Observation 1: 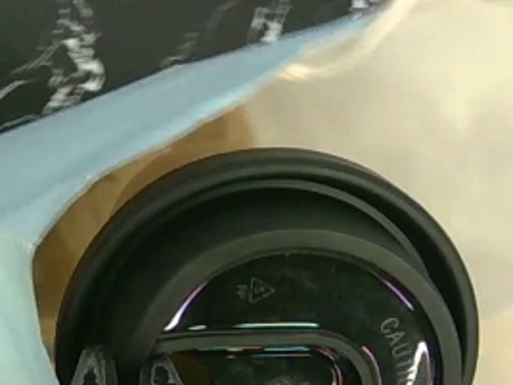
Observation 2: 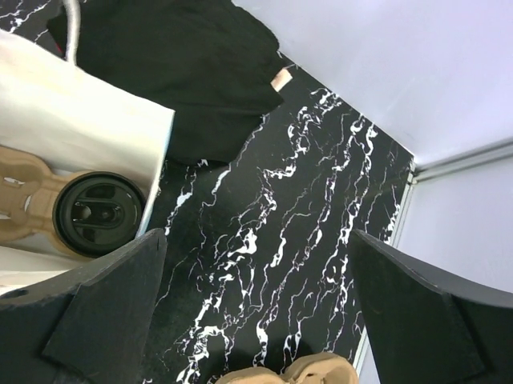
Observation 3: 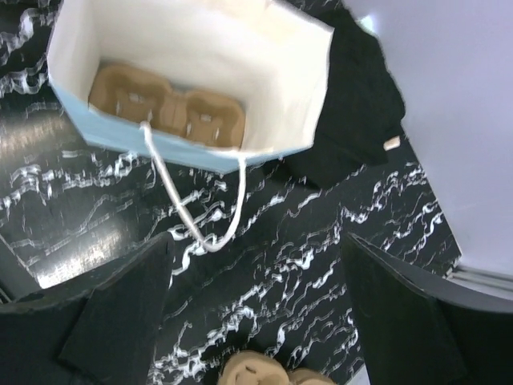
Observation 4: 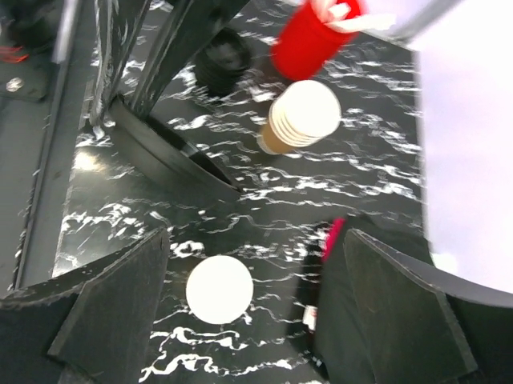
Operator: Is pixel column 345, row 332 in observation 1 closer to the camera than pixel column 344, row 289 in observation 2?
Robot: yes
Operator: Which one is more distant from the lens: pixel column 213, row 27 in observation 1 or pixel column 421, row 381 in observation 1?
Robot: pixel column 213, row 27 in observation 1
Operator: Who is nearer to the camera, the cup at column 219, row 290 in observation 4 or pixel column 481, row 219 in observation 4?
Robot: cup at column 219, row 290 in observation 4
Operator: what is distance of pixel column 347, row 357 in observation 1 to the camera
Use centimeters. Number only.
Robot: 14.7
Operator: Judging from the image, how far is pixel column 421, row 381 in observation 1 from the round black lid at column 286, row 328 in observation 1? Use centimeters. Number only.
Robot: 3.1
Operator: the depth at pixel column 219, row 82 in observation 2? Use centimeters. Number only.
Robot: 47.2
